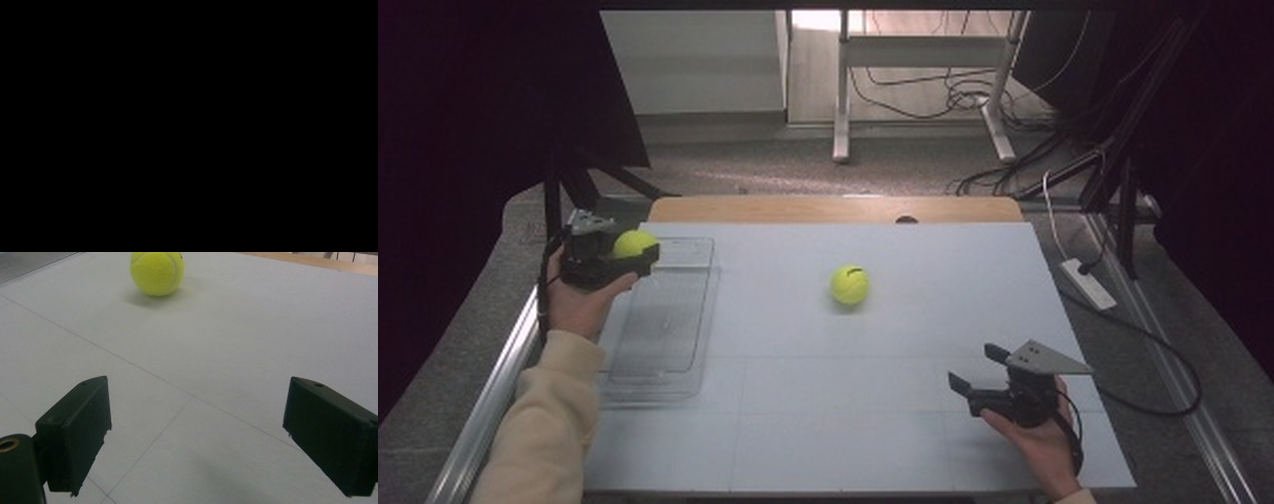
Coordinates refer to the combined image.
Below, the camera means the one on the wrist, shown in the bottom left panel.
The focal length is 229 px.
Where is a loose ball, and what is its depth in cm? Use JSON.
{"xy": [158, 271], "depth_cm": 25.9}
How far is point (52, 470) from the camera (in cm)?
6.7
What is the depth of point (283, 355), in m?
0.212
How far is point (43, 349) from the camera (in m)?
0.239
